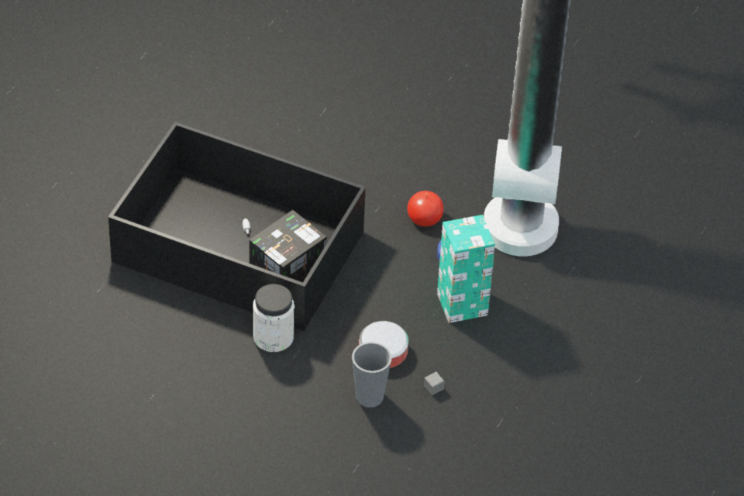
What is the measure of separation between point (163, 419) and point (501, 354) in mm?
602

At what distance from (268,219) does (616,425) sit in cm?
75.9

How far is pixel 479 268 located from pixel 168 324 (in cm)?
55.5

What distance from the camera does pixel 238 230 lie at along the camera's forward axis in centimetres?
450.1

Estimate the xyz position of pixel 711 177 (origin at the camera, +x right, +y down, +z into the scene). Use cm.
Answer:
(63.5, -13.1, 463.2)

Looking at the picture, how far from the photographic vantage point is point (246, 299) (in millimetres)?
4356

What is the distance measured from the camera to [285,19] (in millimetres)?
4883

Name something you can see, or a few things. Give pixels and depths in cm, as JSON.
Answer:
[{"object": "cup", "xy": [370, 373], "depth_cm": 415.7}, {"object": "cube", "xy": [434, 383], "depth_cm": 425.0}]

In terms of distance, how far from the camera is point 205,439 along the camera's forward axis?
418.5 cm

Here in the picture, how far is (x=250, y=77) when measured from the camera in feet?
15.651

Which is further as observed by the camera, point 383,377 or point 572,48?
point 572,48

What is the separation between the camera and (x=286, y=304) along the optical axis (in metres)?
4.245

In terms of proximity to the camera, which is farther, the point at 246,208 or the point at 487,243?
the point at 246,208

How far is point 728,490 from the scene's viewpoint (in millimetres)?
4150

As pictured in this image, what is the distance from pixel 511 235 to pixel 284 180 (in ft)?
1.387

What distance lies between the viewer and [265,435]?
165.12 inches

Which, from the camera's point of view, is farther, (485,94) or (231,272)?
(485,94)

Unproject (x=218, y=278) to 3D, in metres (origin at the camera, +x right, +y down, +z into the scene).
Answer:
(-0.270, 0.054, 4.347)
